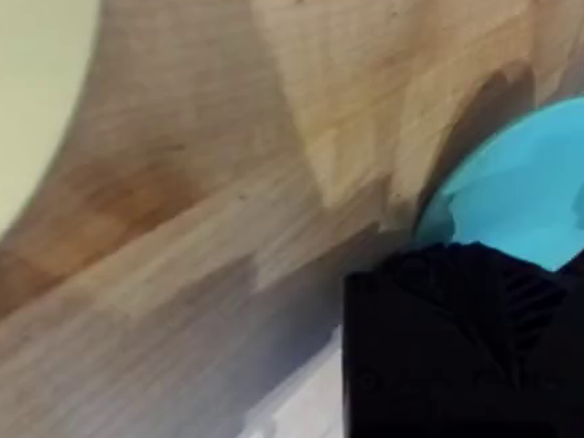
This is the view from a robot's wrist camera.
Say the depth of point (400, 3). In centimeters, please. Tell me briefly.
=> Somewhere near 12 cm.
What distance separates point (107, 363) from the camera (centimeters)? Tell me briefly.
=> It's 10 cm away.
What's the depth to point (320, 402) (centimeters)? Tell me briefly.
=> 20 cm, roughly.
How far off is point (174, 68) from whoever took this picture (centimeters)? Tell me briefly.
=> About 8 cm from the camera.
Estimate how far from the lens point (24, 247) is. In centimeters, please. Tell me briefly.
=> It's roughly 8 cm from the lens.
